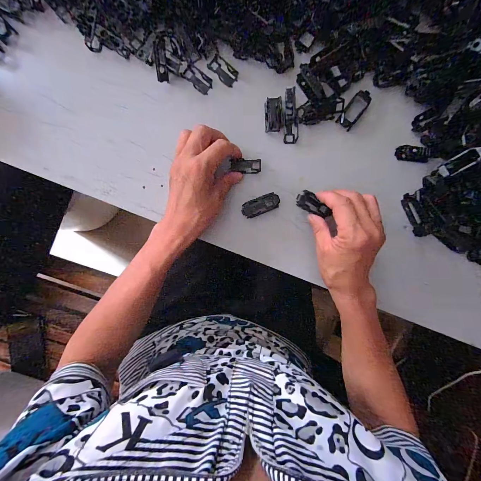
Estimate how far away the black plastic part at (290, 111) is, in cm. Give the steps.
Opposite edges: (291, 87), (290, 144)
Real span ≈ 7.4 cm
Span in pixels = √((291 − 290)² + (144 − 87)²) = 57 px
Focal length ≈ 250 px
Depth = focal length × real span / span in pixels = 250 × 7.4 / 57 = 32.5 cm
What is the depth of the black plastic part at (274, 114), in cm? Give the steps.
Opposite edges: (273, 97), (274, 132)
Real span ≈ 4.5 cm
Span in pixels = √((274 − 273)² + (132 − 97)²) = 35 px
Depth = focal length × real span / span in pixels = 250 × 4.5 / 35 = 32.1 cm
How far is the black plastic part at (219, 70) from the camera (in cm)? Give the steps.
Opposite edges: (211, 58), (236, 81)
Real span ≈ 4.3 cm
Span in pixels = √((236 − 211)² + (81 − 58)²) = 34 px
Depth = focal length × real span / span in pixels = 250 × 4.3 / 34 = 31.6 cm
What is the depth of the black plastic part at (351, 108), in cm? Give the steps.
Opposite edges: (369, 91), (341, 126)
Real span ≈ 5.7 cm
Span in pixels = √((369 − 341)² + (126 − 91)²) = 45 px
Depth = focal length × real span / span in pixels = 250 × 5.7 / 45 = 31.7 cm
